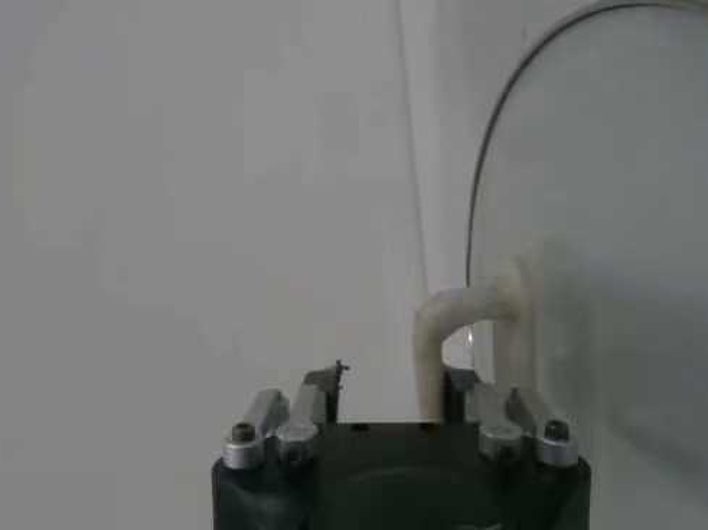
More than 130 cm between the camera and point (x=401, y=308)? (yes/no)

No

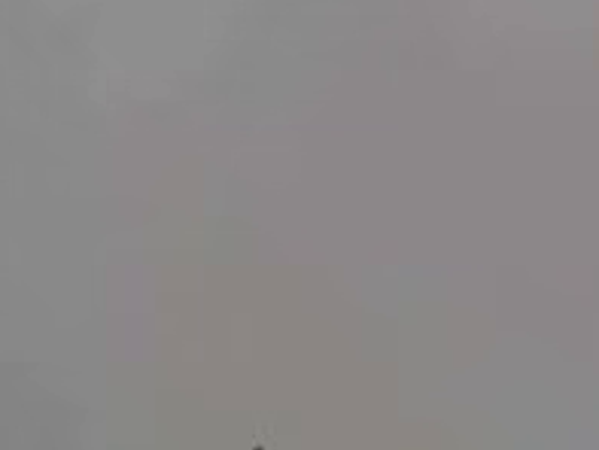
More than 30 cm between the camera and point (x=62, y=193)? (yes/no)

Yes

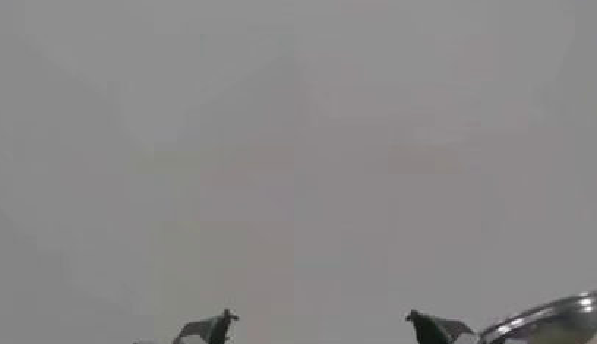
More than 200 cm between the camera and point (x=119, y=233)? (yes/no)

No

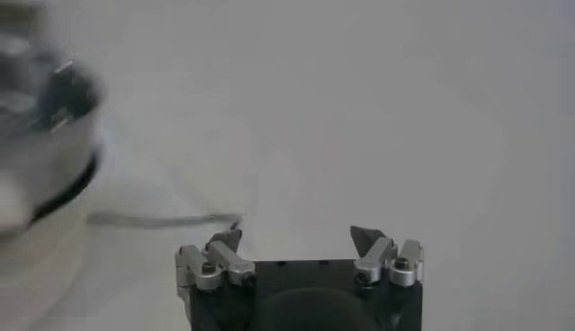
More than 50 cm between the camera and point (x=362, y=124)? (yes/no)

No

